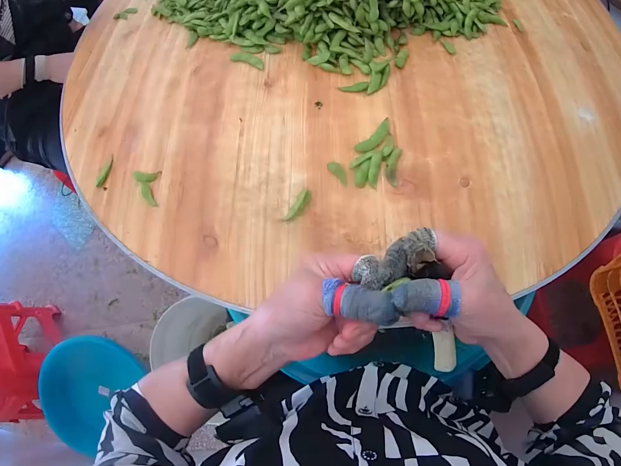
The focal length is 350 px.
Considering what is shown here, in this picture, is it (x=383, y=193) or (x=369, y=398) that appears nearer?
(x=369, y=398)

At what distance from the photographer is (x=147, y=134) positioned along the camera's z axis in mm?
432

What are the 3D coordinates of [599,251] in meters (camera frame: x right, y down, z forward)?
(0.676, 0.042, 0.609)

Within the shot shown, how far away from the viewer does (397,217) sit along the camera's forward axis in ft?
1.22

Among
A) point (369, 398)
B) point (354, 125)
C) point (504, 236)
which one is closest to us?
point (369, 398)

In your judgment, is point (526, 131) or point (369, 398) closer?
point (369, 398)

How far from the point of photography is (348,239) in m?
0.37

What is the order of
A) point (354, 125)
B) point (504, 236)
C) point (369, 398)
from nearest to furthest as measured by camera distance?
1. point (369, 398)
2. point (504, 236)
3. point (354, 125)

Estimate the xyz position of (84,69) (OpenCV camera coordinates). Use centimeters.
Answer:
(-43.1, -30.7, 50.4)

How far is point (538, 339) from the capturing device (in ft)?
0.81

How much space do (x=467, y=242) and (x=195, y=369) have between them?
251 mm

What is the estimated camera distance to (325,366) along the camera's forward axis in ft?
1.21

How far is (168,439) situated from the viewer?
0.27 meters

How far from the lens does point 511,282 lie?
1.109 feet

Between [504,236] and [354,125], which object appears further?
[354,125]

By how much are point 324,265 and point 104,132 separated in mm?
406

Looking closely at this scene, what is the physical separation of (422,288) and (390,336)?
15.6 centimetres

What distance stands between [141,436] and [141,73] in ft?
1.66

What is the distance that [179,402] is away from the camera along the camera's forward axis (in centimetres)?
26.7

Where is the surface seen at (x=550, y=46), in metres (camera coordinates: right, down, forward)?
(0.392, -0.310, 0.412)

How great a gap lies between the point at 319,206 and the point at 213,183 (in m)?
0.13

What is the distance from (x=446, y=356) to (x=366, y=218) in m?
0.17

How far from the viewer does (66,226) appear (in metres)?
1.25
